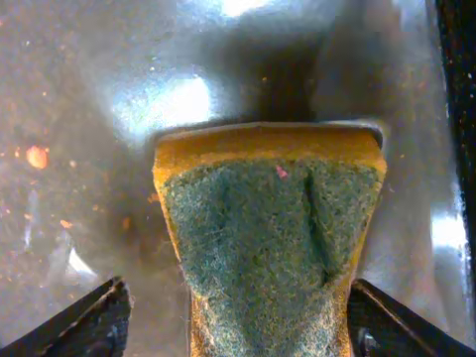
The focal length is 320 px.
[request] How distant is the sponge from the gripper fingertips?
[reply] About 4 centimetres
